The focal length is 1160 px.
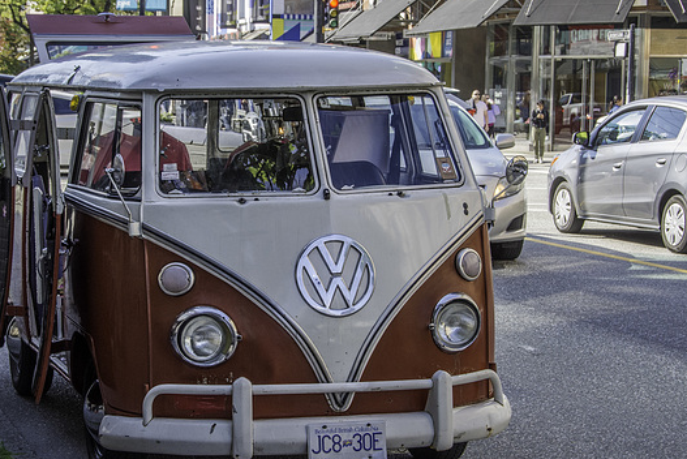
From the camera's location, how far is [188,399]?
4769mm

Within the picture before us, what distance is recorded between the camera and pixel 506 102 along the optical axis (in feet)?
114

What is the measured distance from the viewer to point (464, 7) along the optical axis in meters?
33.6

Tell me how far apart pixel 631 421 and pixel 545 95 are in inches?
1047

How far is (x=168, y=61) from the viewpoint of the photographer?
5.17m

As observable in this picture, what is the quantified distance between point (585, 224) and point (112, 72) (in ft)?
37.5

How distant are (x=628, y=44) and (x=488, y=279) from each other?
23.3 meters

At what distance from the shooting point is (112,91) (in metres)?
5.30

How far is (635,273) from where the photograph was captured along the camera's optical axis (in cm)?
1141

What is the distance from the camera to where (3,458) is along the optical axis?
5326 millimetres

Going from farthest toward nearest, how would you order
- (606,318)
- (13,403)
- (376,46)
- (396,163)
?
(376,46), (606,318), (13,403), (396,163)

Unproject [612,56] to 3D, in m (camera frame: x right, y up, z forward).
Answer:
(6.89, 4.43, 29.97)

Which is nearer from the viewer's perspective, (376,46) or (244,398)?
(244,398)

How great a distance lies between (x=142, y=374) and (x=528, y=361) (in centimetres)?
360

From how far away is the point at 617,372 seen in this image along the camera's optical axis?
748cm

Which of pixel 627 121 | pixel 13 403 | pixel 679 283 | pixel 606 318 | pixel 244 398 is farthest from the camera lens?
pixel 627 121

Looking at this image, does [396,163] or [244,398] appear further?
[396,163]

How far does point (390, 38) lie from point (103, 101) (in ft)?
124

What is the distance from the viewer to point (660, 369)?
756 cm

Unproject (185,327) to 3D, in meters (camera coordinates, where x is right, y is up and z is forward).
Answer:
(-0.65, -0.41, 4.77)

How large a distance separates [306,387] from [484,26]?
3262cm

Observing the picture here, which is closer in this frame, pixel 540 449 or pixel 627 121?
pixel 540 449

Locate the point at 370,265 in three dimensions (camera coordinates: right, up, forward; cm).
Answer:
(12, -15, 497)
